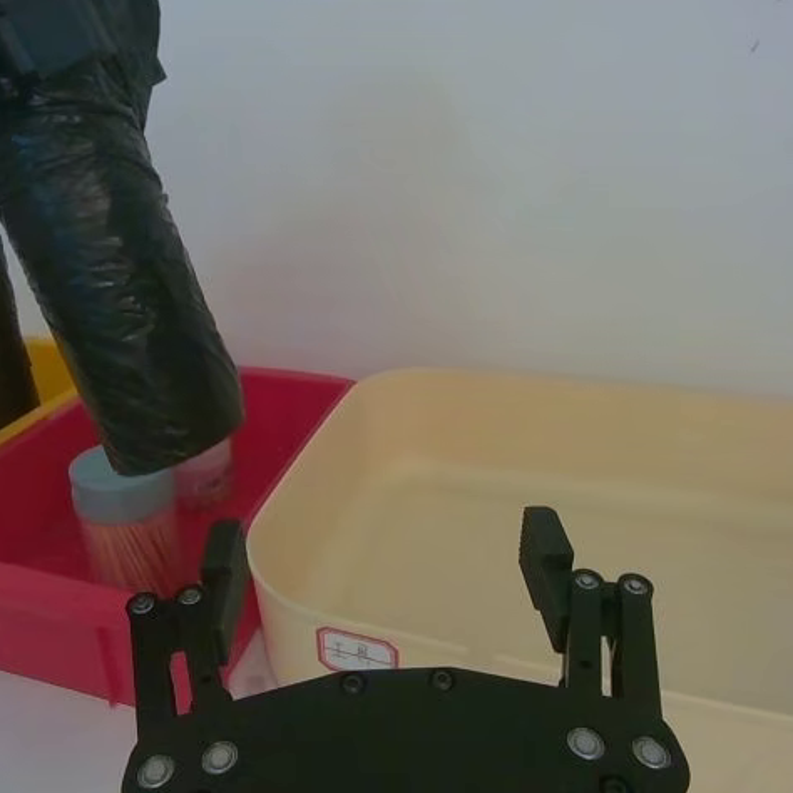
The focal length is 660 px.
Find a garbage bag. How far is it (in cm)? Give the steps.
Pixel: (62, 159)
Edge pixels: (61, 74), (146, 473)
Size in pixels = √((146 - 61)² + (473 - 74)²) = 408 px
Physical size ≈ 9.5 cm
Depth = focal length × physical size / size in pixels = 660 × 9.5 / 408 = 15.4 cm
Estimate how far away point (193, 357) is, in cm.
16.5
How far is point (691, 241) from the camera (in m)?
0.407
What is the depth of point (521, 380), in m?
0.435
